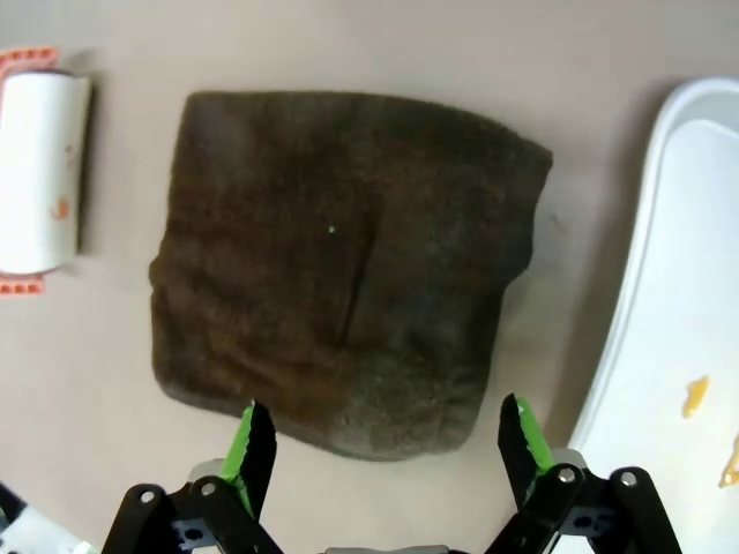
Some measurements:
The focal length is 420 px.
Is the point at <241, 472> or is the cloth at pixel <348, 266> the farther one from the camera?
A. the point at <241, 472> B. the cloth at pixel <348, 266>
B. the cloth at pixel <348, 266>

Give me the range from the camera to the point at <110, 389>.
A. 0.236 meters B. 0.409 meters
A. 0.236 meters

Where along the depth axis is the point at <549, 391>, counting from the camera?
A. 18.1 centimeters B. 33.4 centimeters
A. 18.1 centimeters

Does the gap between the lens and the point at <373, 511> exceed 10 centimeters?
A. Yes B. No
A. Yes

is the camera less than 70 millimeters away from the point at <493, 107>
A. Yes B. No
B. No

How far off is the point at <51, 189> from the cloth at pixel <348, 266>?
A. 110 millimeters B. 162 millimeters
B. 162 millimeters

